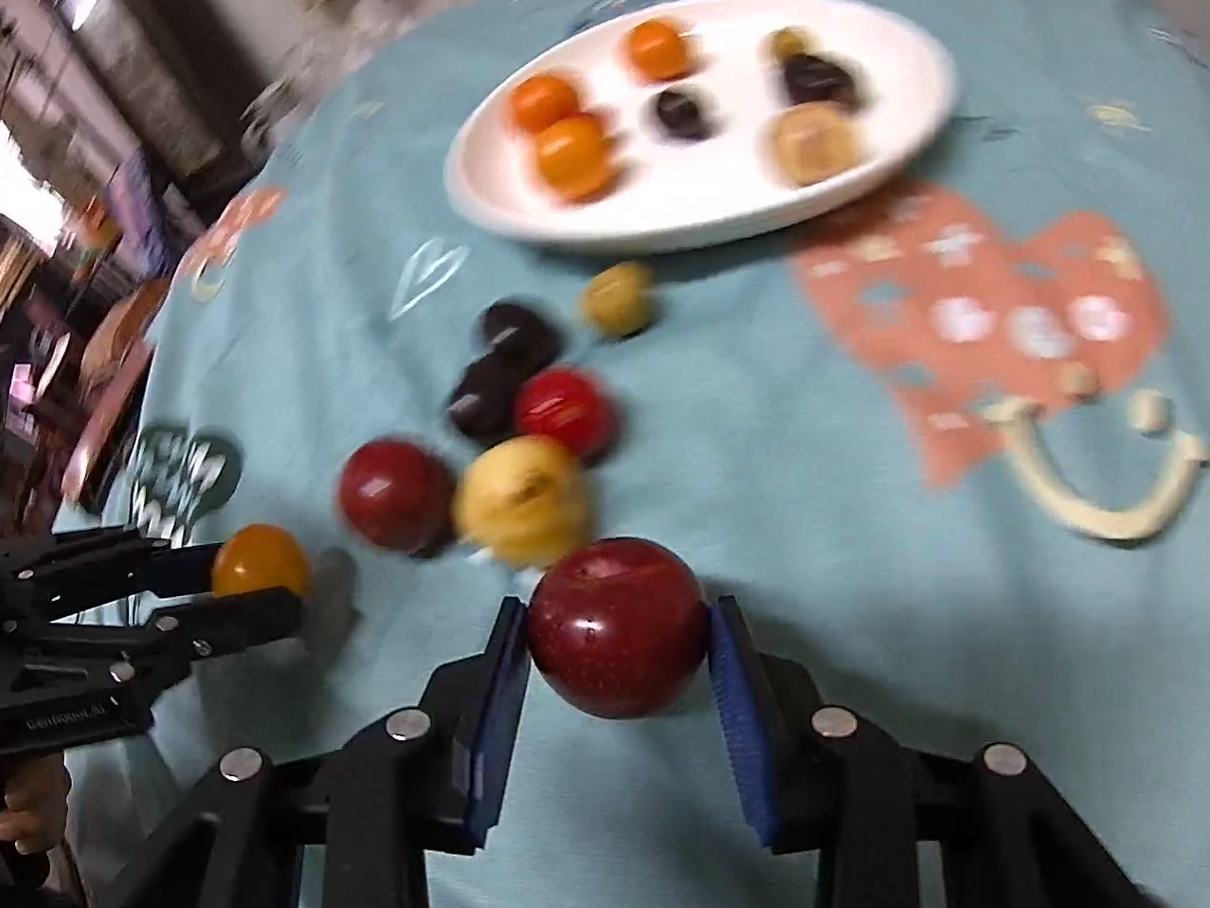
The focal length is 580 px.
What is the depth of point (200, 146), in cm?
119.1
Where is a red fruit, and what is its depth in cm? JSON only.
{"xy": [618, 619], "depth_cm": 10.9}
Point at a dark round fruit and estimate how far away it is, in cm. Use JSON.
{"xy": [812, 81], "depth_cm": 22.1}
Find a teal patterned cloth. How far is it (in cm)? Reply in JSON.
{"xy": [643, 906], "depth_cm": 12.3}
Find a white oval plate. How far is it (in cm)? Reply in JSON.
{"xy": [680, 195], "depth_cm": 23.7}
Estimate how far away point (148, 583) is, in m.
0.162
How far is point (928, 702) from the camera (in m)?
0.126
